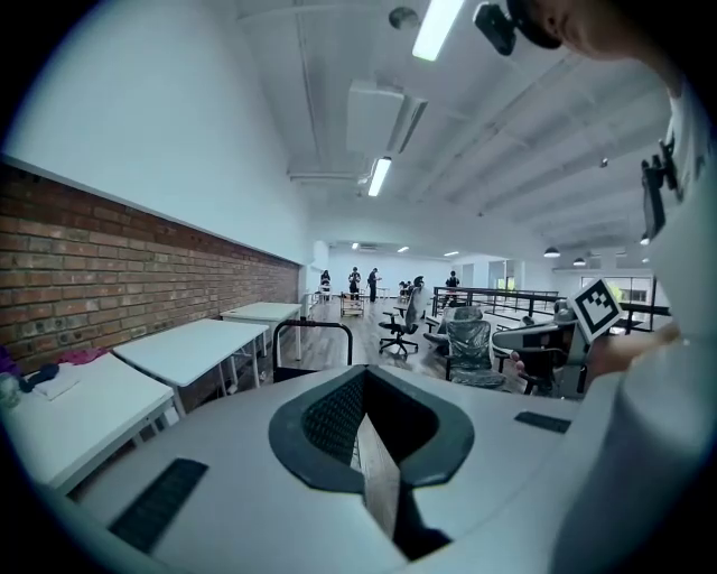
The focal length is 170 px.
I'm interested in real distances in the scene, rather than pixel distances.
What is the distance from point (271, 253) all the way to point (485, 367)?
9.820 feet

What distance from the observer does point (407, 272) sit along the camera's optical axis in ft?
16.789

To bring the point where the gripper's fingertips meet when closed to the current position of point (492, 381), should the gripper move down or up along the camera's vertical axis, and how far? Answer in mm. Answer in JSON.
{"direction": "down", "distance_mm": 789}

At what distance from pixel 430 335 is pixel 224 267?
9.165 feet

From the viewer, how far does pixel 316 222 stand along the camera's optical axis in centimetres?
412.9

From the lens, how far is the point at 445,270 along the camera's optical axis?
5.020 meters

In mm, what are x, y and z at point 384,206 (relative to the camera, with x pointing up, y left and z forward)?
(2063, -638, 4176)

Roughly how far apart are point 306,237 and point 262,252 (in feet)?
6.615

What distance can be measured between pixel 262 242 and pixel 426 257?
4.582m

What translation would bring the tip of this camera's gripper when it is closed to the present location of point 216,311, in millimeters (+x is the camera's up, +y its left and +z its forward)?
(-176, 1290, 1127)

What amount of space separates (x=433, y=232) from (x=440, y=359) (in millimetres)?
3276

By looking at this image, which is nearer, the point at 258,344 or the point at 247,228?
the point at 247,228

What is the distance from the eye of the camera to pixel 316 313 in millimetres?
5034

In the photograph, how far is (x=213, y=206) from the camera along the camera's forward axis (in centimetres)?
95.4

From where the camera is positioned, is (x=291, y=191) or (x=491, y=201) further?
(x=491, y=201)

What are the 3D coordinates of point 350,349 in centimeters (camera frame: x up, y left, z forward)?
(-40.2, 6.5, 102.4)

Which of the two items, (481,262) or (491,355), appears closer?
(491,355)

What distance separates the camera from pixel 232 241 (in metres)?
1.314

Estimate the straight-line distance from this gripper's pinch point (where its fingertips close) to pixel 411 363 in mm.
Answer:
2383

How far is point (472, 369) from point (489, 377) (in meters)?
0.313

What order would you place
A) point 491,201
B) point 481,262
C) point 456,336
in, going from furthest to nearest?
point 481,262 → point 491,201 → point 456,336

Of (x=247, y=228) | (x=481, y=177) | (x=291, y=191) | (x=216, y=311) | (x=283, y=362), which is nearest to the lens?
(x=216, y=311)

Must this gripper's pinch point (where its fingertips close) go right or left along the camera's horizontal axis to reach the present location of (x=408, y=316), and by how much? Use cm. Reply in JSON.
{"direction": "right", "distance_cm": 68.7}

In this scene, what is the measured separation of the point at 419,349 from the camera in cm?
265.1

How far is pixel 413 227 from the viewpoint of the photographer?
165.63 inches

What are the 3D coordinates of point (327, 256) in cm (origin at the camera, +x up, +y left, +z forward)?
(93.0, 103.8, 526.0)

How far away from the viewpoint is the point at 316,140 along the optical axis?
77.90 inches
